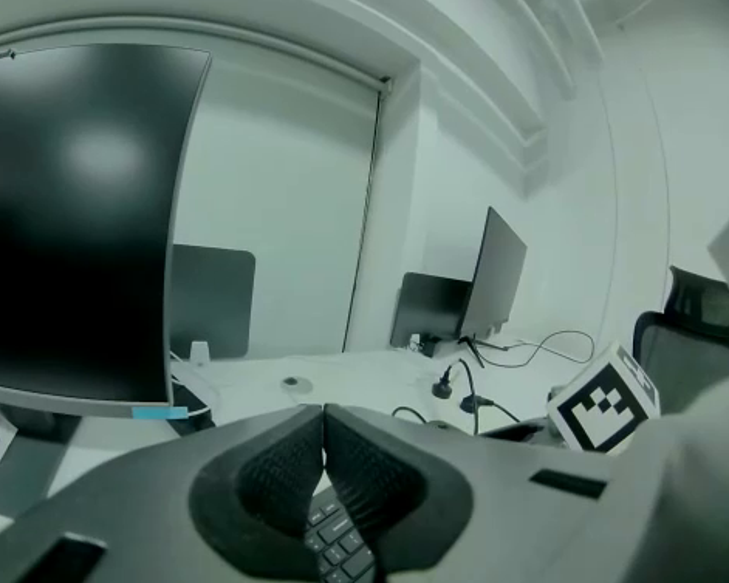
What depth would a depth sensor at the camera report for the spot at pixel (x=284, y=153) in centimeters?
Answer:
65.1 cm
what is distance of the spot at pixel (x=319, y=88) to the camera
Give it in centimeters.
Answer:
66.4 cm
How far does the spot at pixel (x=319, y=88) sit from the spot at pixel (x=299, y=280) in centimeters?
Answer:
69.4 cm
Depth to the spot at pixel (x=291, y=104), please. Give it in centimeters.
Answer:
62.6 cm
